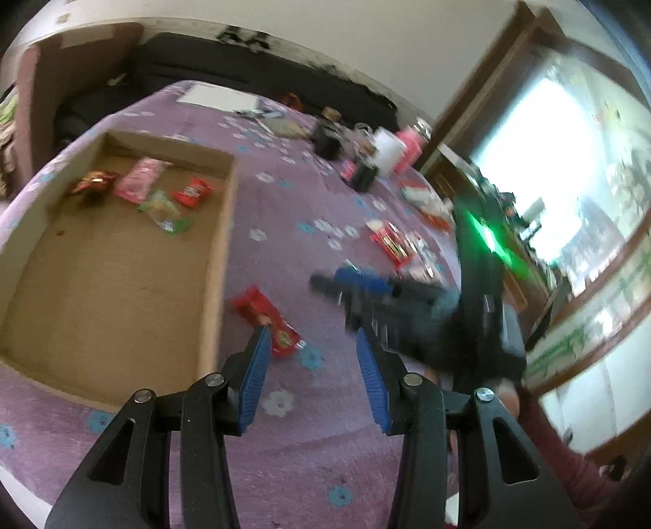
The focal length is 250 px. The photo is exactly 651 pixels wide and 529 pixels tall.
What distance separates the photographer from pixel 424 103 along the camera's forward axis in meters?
1.493

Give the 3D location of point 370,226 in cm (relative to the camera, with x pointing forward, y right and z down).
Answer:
(38.9, 9.0, -6.4)

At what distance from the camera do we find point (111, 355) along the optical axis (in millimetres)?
127

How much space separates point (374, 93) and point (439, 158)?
631 millimetres

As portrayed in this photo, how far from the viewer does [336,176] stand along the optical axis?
18.06 inches

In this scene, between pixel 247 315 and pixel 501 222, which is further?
pixel 247 315

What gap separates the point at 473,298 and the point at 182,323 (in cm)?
20.5

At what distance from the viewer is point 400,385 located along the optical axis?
0.244ft

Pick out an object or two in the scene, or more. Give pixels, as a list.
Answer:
- red packet [266, 321]

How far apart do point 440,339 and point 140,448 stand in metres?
0.152

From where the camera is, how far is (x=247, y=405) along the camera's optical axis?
0.072 m

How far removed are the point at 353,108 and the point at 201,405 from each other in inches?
67.61

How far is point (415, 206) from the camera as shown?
0.542 m

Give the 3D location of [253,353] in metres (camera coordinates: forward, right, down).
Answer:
(0.093, -0.024, 0.034)

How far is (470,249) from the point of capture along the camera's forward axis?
0.129 m

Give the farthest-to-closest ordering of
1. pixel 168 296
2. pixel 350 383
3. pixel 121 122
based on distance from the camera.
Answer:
pixel 121 122 → pixel 350 383 → pixel 168 296

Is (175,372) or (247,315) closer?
(175,372)

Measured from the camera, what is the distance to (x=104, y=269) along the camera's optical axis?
158mm
